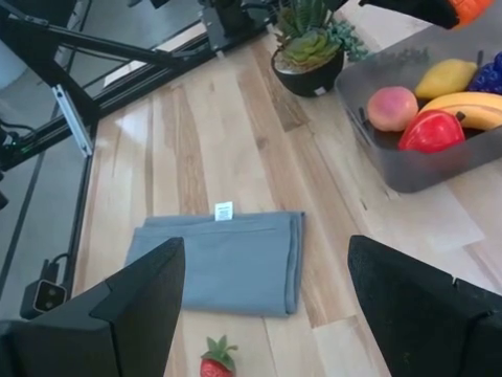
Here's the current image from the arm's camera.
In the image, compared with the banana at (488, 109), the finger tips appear lower.
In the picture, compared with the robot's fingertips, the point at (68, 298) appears lower.
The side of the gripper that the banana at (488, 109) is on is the right.
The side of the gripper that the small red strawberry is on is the left.
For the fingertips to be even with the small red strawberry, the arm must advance 14.6cm.
